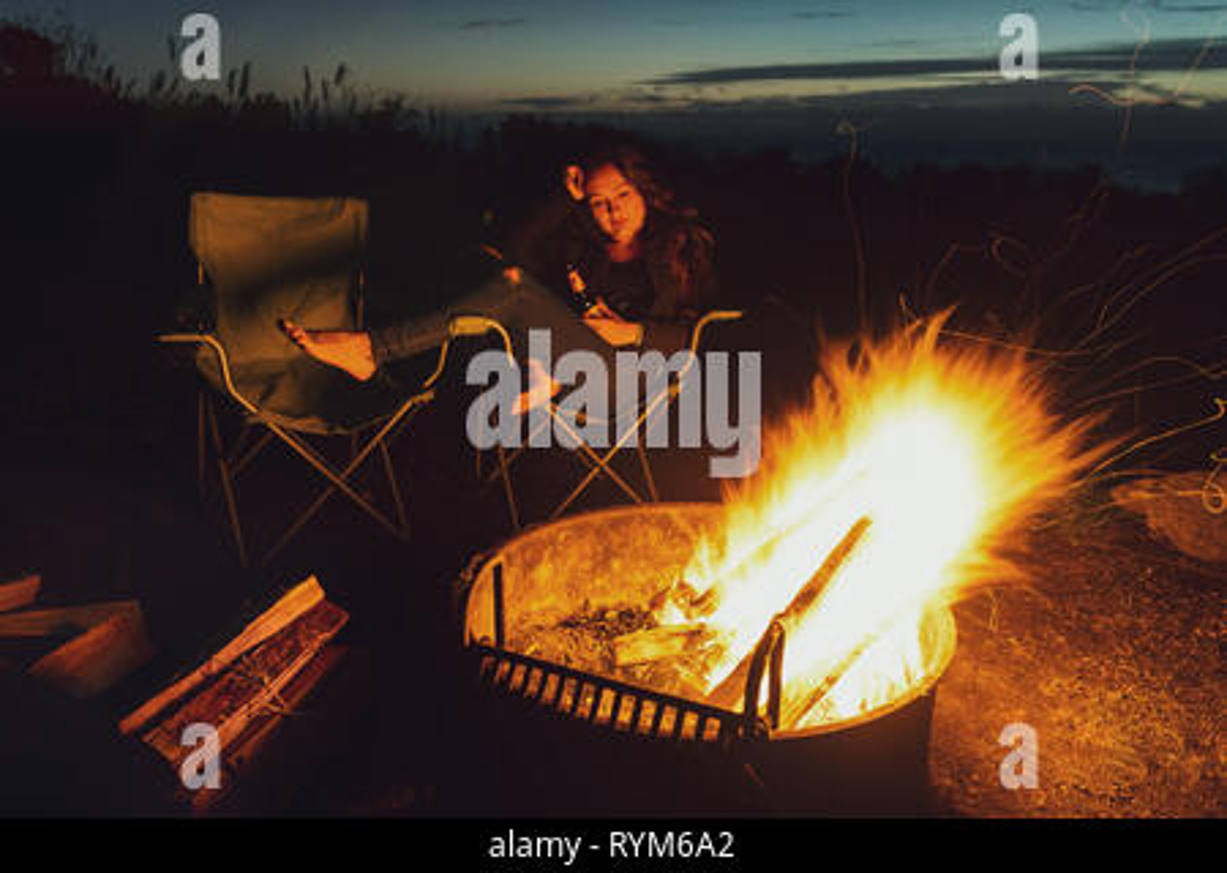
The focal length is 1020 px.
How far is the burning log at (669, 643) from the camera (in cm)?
199.4
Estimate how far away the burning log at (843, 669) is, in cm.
179.7
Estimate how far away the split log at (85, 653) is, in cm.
218.5
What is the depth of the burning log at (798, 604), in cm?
171.6
